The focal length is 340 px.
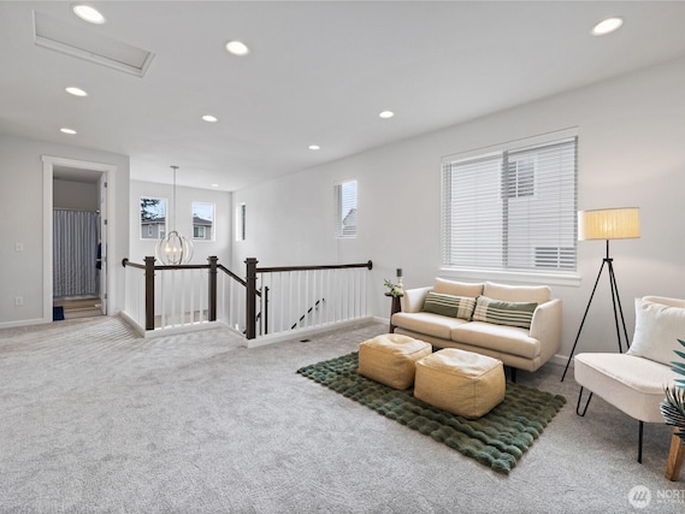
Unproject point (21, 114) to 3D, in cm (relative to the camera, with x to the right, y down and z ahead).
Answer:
(-378, -168, 413)

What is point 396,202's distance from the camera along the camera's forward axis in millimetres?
4959

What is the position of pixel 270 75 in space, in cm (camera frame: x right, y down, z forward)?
(-64, -164, 307)

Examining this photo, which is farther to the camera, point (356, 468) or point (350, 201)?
point (350, 201)

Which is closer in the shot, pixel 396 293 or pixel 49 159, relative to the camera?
pixel 396 293

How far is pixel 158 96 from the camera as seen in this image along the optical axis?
3562mm

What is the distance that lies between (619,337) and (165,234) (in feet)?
28.9

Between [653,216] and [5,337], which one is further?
[5,337]

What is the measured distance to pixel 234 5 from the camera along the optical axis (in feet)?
7.21

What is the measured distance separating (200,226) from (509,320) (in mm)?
8023

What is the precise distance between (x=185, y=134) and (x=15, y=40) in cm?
210

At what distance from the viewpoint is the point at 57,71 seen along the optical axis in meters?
3.10

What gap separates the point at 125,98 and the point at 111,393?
2.90 meters

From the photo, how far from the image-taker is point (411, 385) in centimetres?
275

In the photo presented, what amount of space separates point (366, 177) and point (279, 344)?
294 cm

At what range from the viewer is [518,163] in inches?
147

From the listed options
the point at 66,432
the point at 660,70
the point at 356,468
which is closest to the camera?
the point at 356,468

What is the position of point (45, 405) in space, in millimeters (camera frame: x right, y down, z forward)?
(-2155, 1076, 2540)

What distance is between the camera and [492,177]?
156 inches

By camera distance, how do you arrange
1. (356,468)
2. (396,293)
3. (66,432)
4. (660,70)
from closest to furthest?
(356,468) < (66,432) < (660,70) < (396,293)

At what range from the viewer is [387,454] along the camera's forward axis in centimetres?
190

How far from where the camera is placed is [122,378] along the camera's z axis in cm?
301

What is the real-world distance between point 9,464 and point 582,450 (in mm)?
3154
